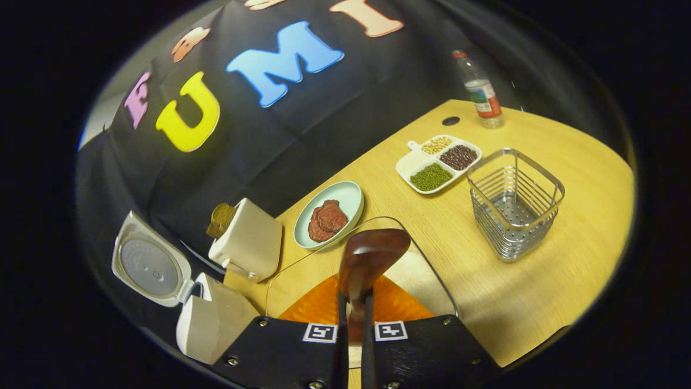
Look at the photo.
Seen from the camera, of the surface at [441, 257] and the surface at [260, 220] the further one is the surface at [260, 220].
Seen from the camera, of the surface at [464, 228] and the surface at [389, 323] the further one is the surface at [464, 228].
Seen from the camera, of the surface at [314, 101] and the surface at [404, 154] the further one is the surface at [314, 101].
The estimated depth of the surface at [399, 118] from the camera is 59.4 centimeters.
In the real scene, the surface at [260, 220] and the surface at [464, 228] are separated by 48.4 centimeters, point to point.
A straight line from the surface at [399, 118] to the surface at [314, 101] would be 29.9 centimeters long.
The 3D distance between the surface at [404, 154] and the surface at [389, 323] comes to 45.3 centimeters.
